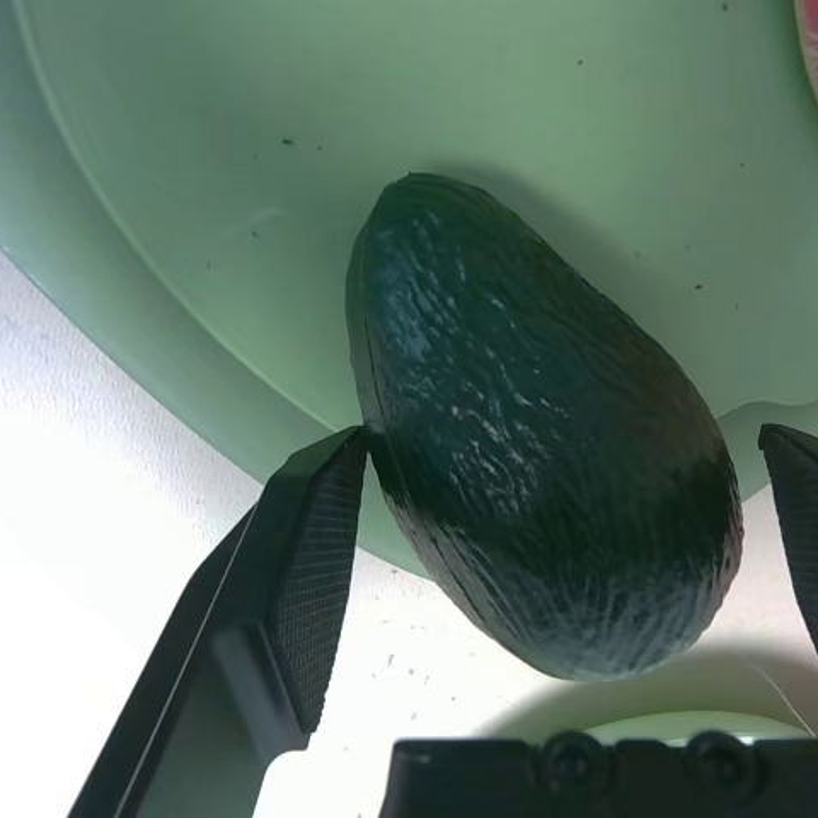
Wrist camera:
Q: How far off is the avocado at (551, 459) from the mint green plate at (184, 157)?
A: 3.4 in.
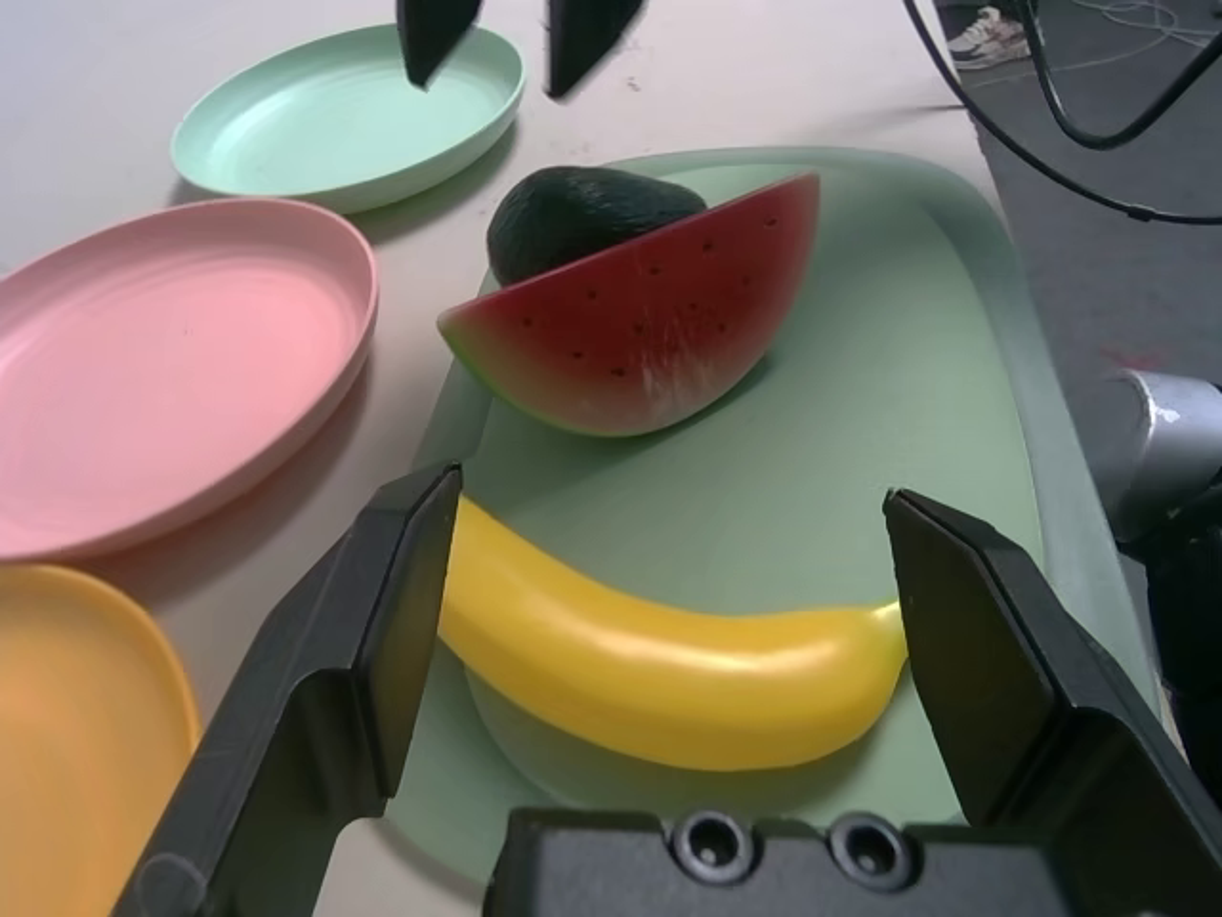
Q: How far off is the mint green plate at (325, 123) from the avocado at (562, 214)?
A: 11.4 in.
